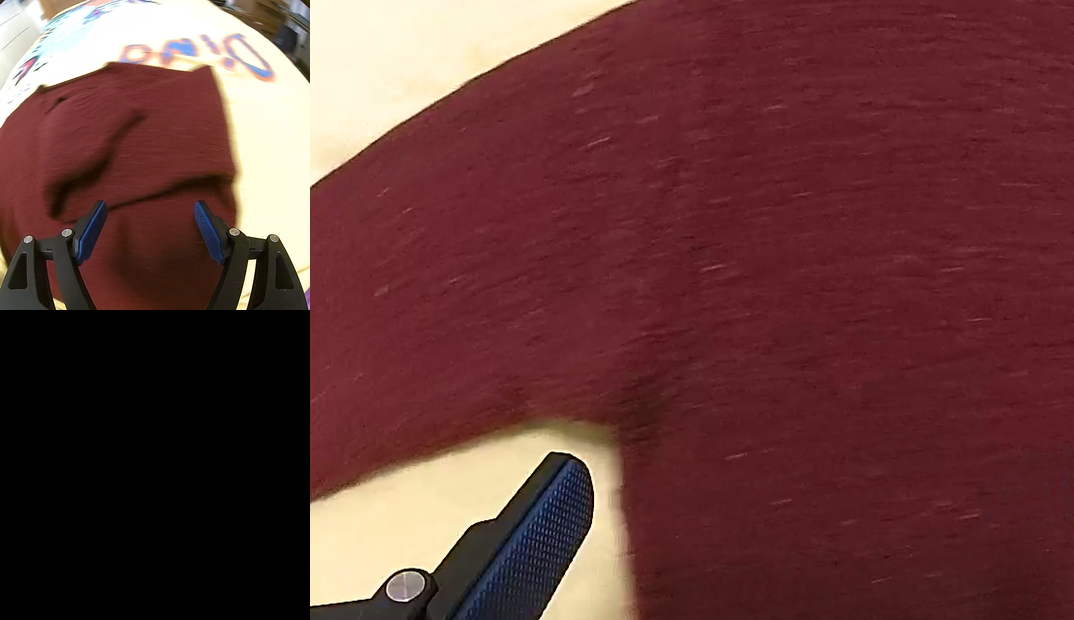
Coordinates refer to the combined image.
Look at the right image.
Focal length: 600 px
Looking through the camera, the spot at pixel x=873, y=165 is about 190 mm away.
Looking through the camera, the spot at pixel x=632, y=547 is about 178 mm away.
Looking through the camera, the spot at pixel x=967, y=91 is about 192 mm away.
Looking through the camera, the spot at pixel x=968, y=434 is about 159 mm away.
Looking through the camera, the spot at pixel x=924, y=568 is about 151 mm away.
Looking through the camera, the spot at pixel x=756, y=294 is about 186 mm away.
